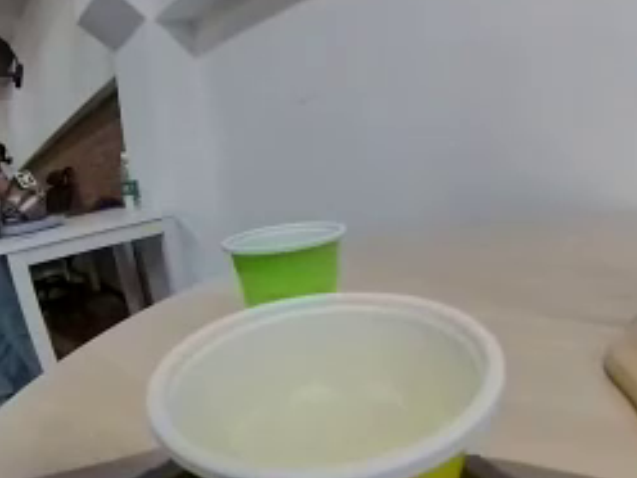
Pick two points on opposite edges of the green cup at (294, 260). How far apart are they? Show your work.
True size ≈ 5.7 cm
Opposite edges: (235, 270), (337, 253)
Apparent size = √((337 - 235)² + (270 - 253)²) = 103 px
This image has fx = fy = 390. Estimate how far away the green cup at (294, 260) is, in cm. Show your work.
Depth = focal length × true size / apparent size = 390 × 5.7 / 103 = 21.6 cm
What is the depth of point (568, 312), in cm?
25.4
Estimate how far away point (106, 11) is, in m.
1.260
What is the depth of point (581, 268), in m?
0.336
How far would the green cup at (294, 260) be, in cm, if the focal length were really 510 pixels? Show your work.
Depth = focal length × true size / apparent size = 510 × 5.7 / 103 = 28.2 cm
